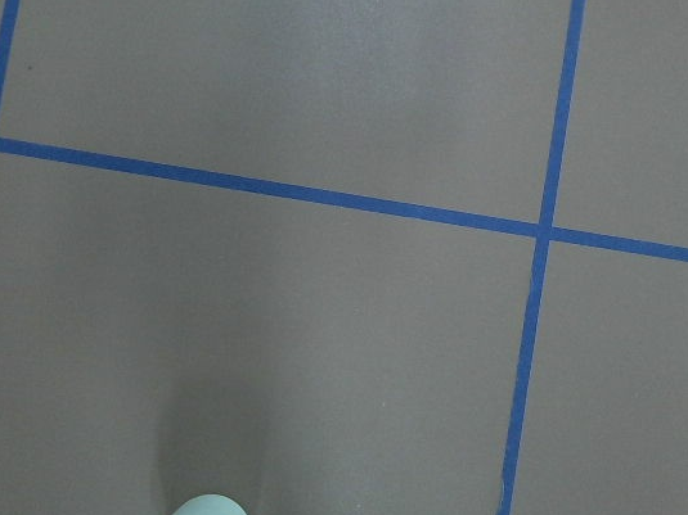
Looking through the camera, the surface at (310,153) is about 42.6 cm away.
The camera sees the surface at (232,147) at a depth of 42.3 cm.
The z-distance from the camera to the surface at (544,27) is 43.5 cm.
Relative to the camera, the surface at (295,180) sits at a depth of 42.5 cm.
